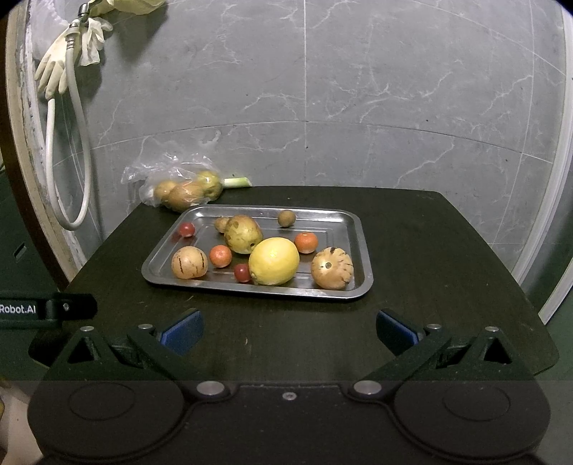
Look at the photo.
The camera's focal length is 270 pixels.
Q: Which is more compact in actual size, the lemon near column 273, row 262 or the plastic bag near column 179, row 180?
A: lemon
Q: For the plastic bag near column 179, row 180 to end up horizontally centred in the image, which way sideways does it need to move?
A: right
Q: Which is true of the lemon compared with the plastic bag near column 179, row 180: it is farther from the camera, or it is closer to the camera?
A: closer
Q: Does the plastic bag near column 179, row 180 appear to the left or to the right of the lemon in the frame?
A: left
